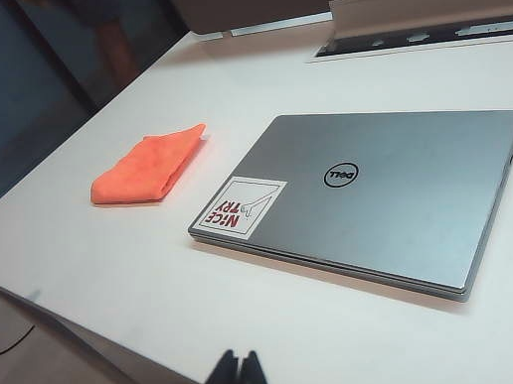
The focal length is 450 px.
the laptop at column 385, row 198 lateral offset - Right 10.3 cm.
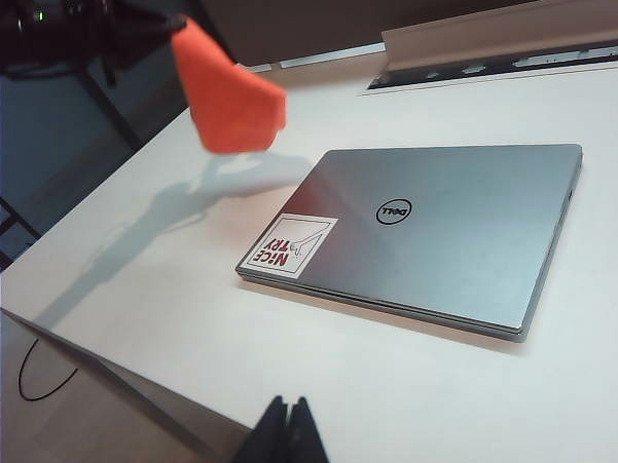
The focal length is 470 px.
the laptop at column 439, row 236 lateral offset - Right 10.3 cm.
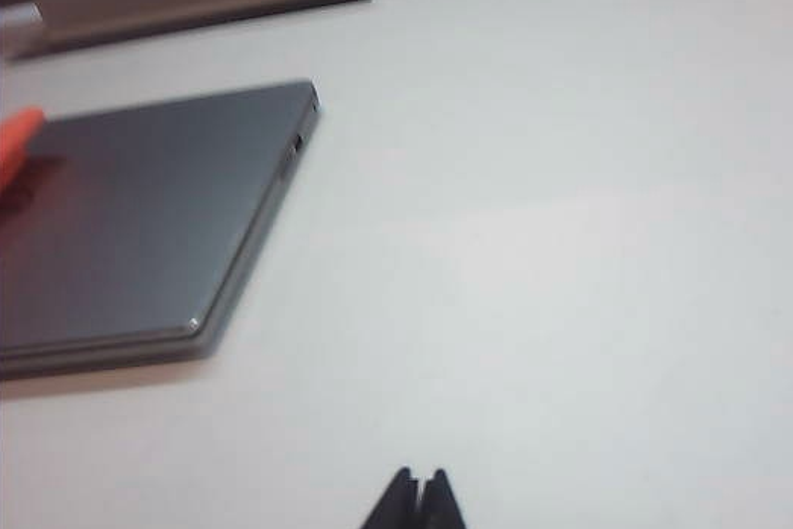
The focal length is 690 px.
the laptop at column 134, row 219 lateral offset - Left 17.7 cm.
